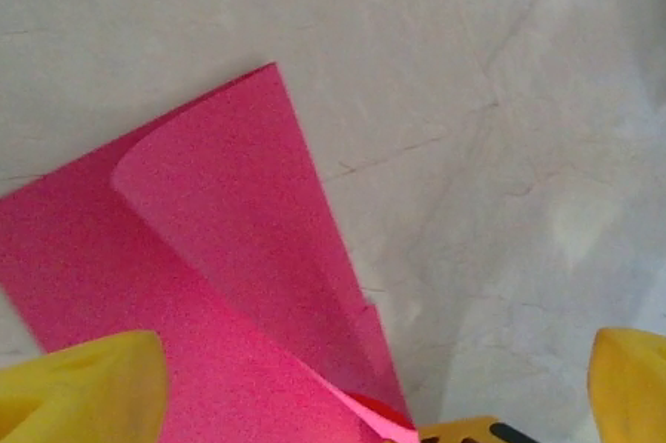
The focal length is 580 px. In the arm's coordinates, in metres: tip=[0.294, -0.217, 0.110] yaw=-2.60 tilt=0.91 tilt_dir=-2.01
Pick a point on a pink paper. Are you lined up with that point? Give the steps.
Pink paper: at (190, 231)
Where the gripper would land, going straight down: (124, 275)
Gap right in the picture ~ 0.019 m
Gap up in the picture ~ 0.010 m
Picture right, in the arm's axes = (cos(yaw), sin(yaw)) = (cos(-2.60), sin(-2.60)) = (-0.857, -0.516)
Picture up, in the arm's axes = (-sin(yaw), cos(yaw)) = (0.516, -0.857)
Move = gap right * picture right + gap up * picture up = 0.019 * (-0.857, -0.516) + 0.010 * (0.516, -0.857) = (-0.011, -0.018) m
Target = tip + move = (0.294, -0.217) + (-0.011, -0.018) = (0.283, -0.235) m
Length of the move = sqrt((-0.011)**2 + (-0.018)**2) = 0.021 m
Lined up (within 0.02 m)? 0.021 >= 0.02, so no
